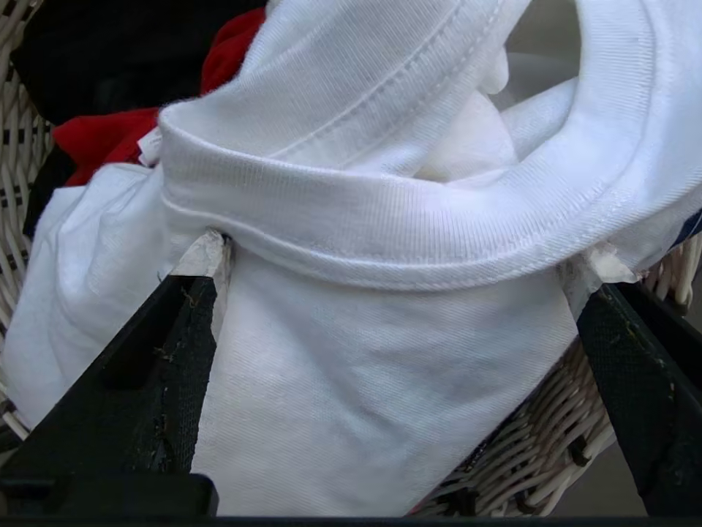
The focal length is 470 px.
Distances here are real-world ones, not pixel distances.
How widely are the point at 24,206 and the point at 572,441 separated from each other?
13.19 inches

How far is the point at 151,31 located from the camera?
21.9 centimetres

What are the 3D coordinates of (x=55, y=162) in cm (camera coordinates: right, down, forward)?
(-17.7, -6.0, 28.8)

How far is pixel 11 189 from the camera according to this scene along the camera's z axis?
0.285m

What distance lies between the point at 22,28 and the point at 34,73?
23mm

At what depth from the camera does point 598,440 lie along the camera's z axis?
0.698 feet

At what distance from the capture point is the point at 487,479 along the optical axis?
25.5 centimetres

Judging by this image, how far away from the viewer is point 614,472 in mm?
618

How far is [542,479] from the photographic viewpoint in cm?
23.5

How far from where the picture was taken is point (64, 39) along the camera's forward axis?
0.231 metres

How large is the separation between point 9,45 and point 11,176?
0.076m

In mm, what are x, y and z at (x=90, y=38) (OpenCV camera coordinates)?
(-123, -106, 226)

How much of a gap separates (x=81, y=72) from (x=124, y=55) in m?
0.026

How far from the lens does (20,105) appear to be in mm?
269

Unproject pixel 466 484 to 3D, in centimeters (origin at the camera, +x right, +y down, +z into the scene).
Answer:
(6.3, 12.1, 26.0)

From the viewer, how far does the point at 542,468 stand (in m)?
0.237
